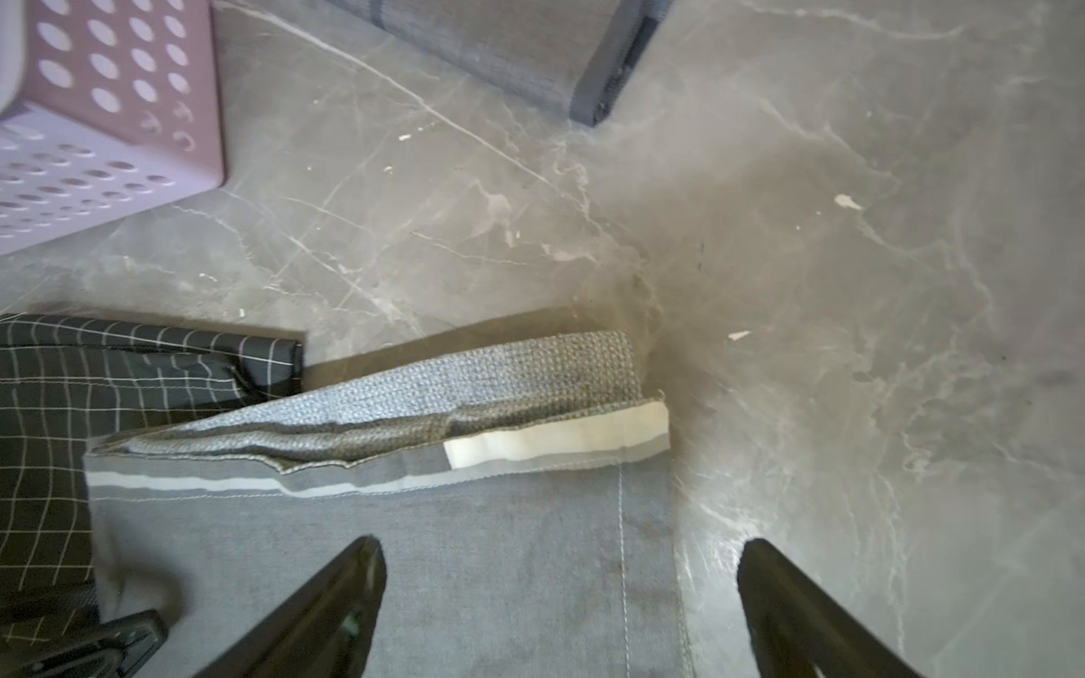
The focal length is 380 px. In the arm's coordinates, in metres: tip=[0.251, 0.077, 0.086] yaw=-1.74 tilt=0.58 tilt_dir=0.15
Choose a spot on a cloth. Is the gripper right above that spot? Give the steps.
Cloth: at (555, 50)
Where the gripper would land: (586, 475)
Error right in the picture ≈ -0.012 m
Error up in the picture ≈ 0.184 m
Picture right, in the arm's axes = (cos(yaw), sin(yaw)) = (cos(-1.74), sin(-1.74)) = (-0.168, -0.986)
Picture up, in the arm's axes = (-sin(yaw), cos(yaw)) = (0.986, -0.168)
Move = error right * picture right + error up * picture up = -0.012 * (-0.168, -0.986) + 0.184 * (0.986, -0.168) = (0.183, -0.019) m
Target = tip + move = (0.251, 0.077) + (0.183, -0.019) = (0.434, 0.058) m
Distance to move = sqrt(0.183^2 + (-0.019)^2) = 0.184 m
Lined up (within 0.02 m)? 0.184 >= 0.02, so no
